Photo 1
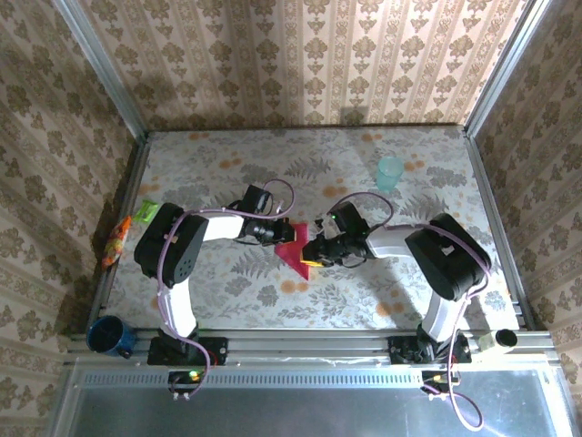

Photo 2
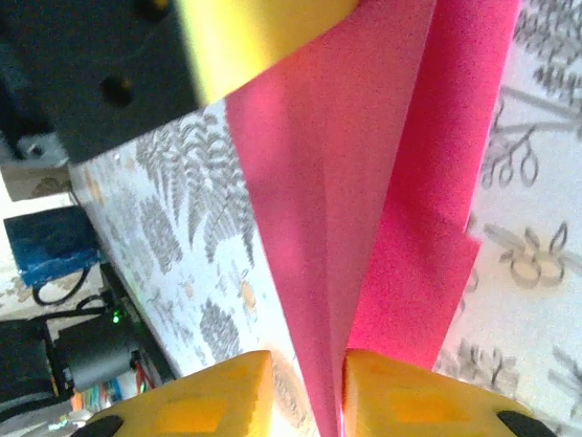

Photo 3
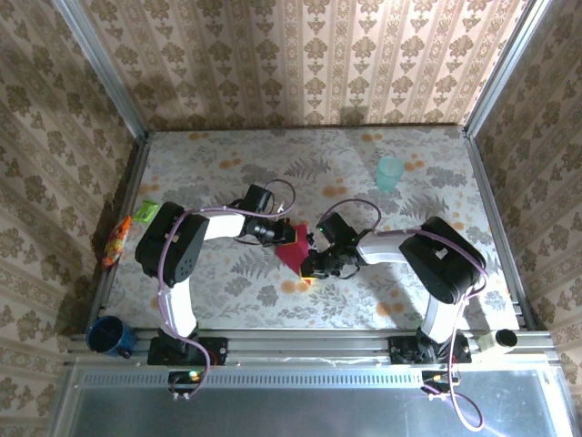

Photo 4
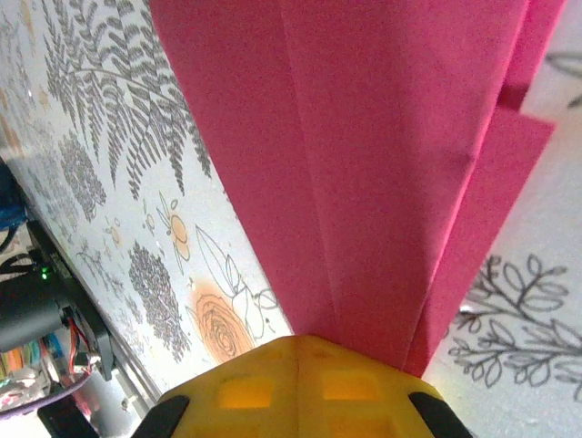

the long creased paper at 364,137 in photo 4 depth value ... 6.1 centimetres
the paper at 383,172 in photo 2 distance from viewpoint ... 8.9 centimetres
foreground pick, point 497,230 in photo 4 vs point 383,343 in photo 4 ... point 497,230 in photo 4
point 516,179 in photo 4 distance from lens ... 4.7 centimetres
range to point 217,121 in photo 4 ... 9.0 centimetres
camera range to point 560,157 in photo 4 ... 4.3 centimetres
